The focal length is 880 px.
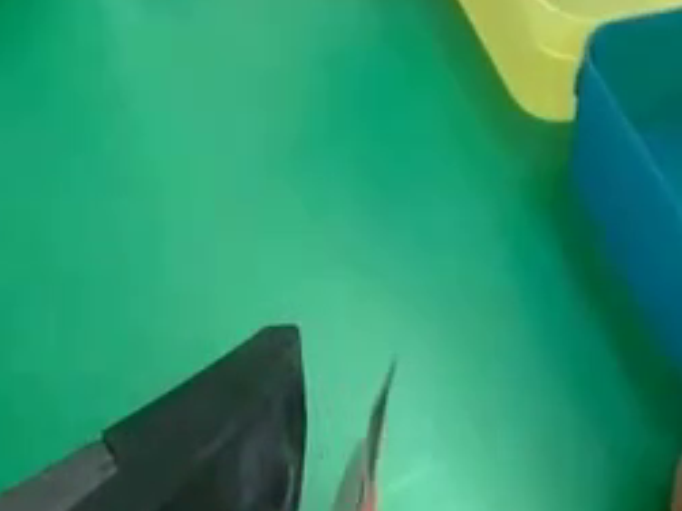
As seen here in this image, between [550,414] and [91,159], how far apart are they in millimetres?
196

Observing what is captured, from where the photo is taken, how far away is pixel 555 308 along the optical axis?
0.316 metres

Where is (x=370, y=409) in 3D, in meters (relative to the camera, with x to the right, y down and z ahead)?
(0.011, 0.051, 0.295)

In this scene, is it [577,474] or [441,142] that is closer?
[577,474]

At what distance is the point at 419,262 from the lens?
1.068ft

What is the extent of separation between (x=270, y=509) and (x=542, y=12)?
0.845 ft

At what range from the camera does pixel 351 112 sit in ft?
1.186

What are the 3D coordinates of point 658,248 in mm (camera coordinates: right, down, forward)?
(105, -2, 282)

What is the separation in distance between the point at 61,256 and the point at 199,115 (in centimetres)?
7.8

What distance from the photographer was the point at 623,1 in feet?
1.310

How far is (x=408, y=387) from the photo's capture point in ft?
0.984

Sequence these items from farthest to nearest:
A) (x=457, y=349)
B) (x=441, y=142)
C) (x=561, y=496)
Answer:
(x=441, y=142) → (x=457, y=349) → (x=561, y=496)

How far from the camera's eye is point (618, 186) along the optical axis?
297 mm

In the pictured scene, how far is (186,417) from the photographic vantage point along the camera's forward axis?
8.1 centimetres

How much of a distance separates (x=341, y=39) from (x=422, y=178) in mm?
80

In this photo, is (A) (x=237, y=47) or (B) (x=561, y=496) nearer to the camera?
(B) (x=561, y=496)

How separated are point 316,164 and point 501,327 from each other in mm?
97

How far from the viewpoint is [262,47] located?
37.9cm

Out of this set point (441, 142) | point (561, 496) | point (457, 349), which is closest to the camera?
point (561, 496)

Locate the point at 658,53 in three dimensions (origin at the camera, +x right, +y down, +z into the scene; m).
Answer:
(0.121, -0.077, 0.321)

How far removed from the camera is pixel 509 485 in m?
0.283

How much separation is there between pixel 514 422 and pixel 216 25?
21.2cm

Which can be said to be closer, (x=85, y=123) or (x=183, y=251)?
(x=183, y=251)
